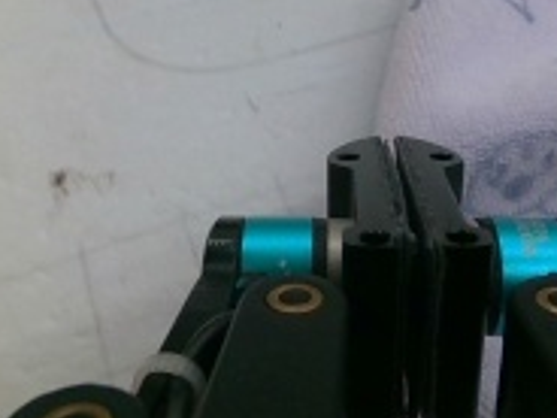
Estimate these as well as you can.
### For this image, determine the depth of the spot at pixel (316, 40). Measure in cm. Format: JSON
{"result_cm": 15.3}

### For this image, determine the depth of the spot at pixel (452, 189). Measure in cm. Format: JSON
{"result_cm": 9.2}

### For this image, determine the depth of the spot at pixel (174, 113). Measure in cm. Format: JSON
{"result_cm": 14.2}

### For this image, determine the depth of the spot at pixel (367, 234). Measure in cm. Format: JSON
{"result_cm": 8.0}

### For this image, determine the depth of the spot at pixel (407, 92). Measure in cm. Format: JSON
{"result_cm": 12.1}

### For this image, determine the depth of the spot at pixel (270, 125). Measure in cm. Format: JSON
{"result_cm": 14.1}

